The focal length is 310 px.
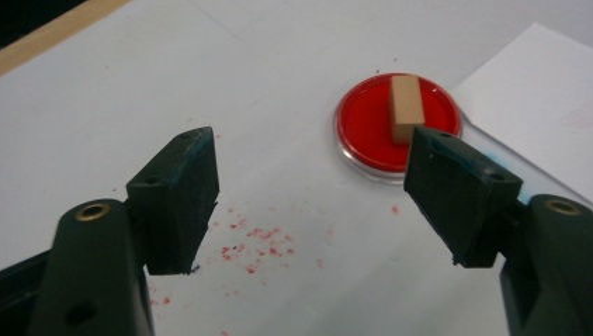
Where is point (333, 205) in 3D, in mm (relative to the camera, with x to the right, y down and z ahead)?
(23, 23, 189)

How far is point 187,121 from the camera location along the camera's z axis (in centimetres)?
24.2

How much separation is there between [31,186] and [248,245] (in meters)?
0.19

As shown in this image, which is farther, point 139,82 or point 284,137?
point 139,82

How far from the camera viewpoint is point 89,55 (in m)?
0.30

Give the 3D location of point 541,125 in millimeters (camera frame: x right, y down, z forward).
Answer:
(155, -27, 191)

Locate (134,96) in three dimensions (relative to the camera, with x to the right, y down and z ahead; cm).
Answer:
(-14.2, -6.3, 26.6)

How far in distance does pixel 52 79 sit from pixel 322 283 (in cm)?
32.2

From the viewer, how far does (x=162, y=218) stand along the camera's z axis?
0.246ft

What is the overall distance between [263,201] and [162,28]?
0.23 m

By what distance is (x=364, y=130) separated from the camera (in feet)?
0.64

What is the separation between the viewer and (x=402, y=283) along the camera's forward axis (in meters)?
0.16

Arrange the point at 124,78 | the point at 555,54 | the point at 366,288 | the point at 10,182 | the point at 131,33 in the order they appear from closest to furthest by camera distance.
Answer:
the point at 366,288 < the point at 555,54 < the point at 10,182 < the point at 124,78 < the point at 131,33

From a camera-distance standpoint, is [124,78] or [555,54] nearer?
[555,54]

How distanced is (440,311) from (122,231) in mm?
153

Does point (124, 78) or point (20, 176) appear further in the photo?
point (124, 78)

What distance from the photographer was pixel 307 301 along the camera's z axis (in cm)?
16.6

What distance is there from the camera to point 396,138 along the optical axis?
7.10 inches

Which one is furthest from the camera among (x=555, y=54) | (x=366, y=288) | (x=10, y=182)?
(x=10, y=182)

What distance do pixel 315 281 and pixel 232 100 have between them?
6.00 inches

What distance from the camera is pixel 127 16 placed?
1.076 feet

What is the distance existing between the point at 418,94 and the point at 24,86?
36.2 cm

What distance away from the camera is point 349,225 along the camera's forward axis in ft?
0.60
